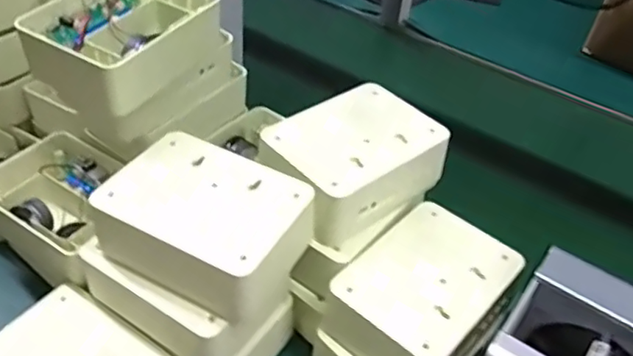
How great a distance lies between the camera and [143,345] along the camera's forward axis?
0.46 metres

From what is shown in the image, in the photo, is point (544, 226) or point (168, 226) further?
point (544, 226)

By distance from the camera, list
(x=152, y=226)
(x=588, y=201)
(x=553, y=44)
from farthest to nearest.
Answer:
(x=553, y=44)
(x=588, y=201)
(x=152, y=226)

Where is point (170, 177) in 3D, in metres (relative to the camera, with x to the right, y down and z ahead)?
(-0.110, 0.000, 0.441)

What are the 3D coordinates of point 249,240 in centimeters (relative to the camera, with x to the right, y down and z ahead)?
(-4.6, 4.3, 40.3)

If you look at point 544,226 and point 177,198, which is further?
point 544,226

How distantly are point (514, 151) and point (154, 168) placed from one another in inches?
19.57

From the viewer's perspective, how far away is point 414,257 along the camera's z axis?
46.9 cm

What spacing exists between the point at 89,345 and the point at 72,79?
0.23 meters

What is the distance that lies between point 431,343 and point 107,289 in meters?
0.26

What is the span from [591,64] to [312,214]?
838 mm

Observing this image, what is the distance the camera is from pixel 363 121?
507 mm

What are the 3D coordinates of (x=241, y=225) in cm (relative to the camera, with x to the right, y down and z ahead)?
(-5.3, 3.3, 41.4)

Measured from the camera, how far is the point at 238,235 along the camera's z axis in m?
0.41

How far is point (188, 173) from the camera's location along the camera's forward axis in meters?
0.45

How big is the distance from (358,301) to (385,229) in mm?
77

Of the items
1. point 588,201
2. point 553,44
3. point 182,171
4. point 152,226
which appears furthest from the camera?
point 553,44

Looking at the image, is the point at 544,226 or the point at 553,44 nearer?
the point at 544,226

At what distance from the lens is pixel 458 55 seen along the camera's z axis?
3.162ft

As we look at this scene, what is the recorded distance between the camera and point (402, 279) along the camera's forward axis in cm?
45.6

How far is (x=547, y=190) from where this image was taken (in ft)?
2.42

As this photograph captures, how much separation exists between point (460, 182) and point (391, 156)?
0.32 meters

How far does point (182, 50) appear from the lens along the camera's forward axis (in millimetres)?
487
